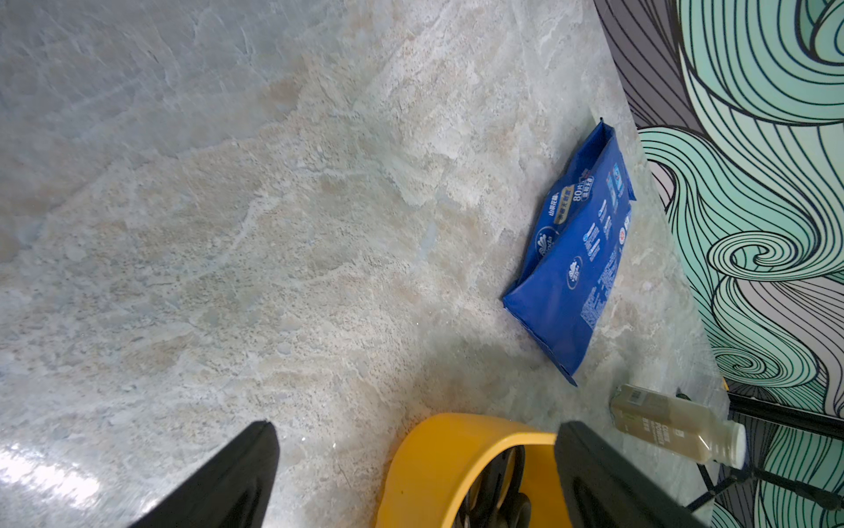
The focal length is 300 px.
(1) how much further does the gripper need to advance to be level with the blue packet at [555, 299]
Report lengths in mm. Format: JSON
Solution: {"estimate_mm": 149}
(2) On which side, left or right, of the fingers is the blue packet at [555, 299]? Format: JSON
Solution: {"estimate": "right"}
